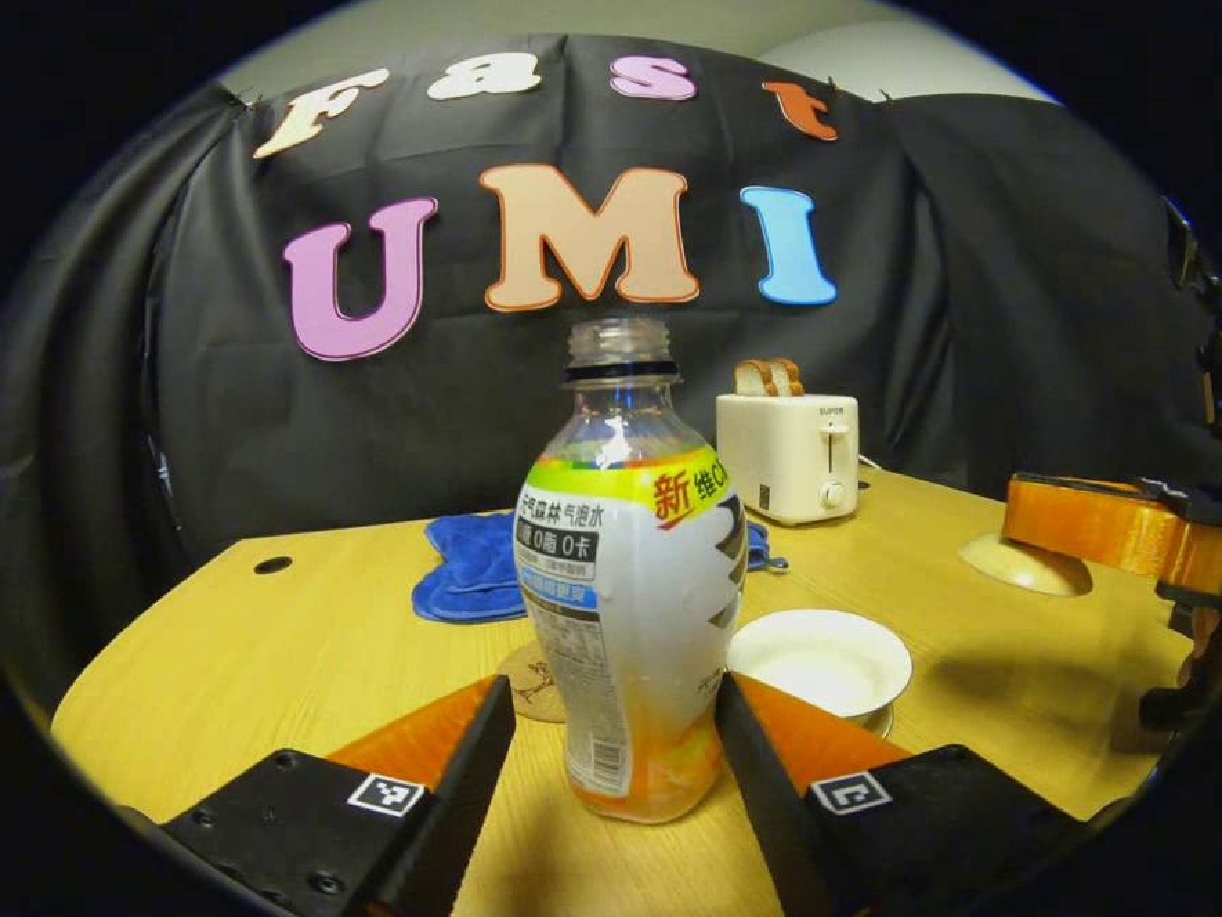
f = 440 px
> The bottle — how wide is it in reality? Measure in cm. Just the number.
6
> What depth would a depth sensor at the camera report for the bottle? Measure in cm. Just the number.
9
